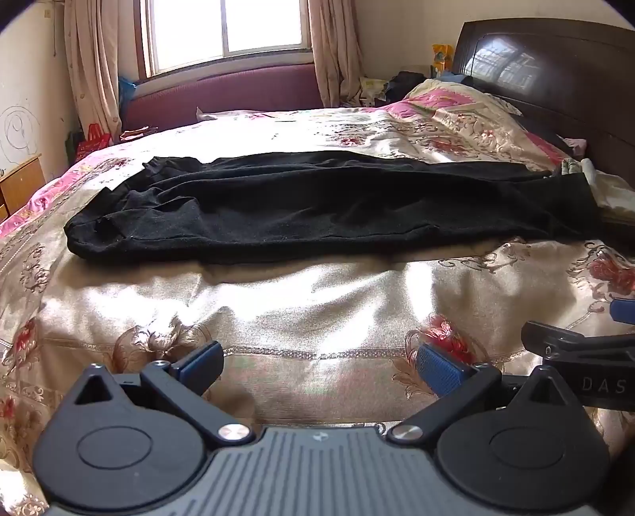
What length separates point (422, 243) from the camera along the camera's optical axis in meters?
0.293

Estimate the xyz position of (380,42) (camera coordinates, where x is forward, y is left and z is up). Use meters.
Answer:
(1.658, -0.454, 1.713)

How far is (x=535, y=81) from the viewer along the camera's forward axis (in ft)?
2.266

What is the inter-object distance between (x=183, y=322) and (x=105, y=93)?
92.51 inches

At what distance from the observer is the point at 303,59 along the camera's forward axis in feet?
5.833

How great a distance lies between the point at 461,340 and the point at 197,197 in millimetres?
364

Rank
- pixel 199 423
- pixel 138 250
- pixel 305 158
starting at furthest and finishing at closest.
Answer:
pixel 305 158 → pixel 138 250 → pixel 199 423

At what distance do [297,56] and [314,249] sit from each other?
2183 millimetres

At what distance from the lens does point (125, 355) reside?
0.538ft

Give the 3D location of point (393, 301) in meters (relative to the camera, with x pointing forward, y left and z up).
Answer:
(0.218, -0.056, -0.021)

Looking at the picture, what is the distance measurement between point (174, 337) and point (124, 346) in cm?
4.1

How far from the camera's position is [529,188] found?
361 millimetres

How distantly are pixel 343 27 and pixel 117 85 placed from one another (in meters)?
1.720

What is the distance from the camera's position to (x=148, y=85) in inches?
64.13

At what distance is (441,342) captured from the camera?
179 millimetres

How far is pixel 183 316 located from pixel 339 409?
5.03 inches

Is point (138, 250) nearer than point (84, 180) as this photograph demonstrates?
Yes

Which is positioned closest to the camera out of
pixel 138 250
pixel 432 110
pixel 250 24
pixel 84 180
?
pixel 138 250

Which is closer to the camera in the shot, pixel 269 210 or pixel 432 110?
pixel 269 210

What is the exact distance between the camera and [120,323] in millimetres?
186

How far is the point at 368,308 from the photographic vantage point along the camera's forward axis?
208 mm

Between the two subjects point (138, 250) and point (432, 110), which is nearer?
point (138, 250)

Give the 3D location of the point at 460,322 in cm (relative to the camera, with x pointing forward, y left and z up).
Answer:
(20.5, -10.8, -3.7)
